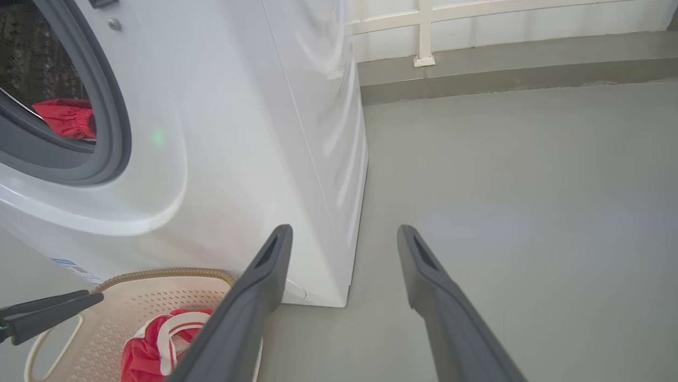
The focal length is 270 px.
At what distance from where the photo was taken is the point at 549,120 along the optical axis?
645mm

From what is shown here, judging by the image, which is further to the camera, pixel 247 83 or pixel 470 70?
pixel 470 70

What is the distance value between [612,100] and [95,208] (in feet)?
3.60

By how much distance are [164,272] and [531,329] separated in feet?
1.68

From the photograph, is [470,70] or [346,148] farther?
[470,70]

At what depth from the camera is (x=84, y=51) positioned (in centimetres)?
18.4

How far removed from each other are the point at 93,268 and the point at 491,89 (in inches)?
40.53

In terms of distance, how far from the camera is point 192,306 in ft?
1.41

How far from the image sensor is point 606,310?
33.9 centimetres

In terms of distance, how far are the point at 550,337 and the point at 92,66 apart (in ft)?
1.83

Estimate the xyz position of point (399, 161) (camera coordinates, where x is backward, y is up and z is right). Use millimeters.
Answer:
(-639, 72, 145)

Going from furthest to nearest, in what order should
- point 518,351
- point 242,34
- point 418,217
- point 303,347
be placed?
point 418,217 > point 303,347 > point 518,351 > point 242,34

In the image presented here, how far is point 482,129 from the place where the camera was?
0.67 meters

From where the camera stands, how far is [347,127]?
1.334 feet

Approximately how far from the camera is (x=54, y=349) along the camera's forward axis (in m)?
0.33

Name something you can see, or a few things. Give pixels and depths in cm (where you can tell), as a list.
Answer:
- drum (23, 54)
- red garment (66, 118): 31.5 cm

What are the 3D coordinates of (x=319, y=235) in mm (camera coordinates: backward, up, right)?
(-284, -48, -21)

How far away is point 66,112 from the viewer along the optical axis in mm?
314
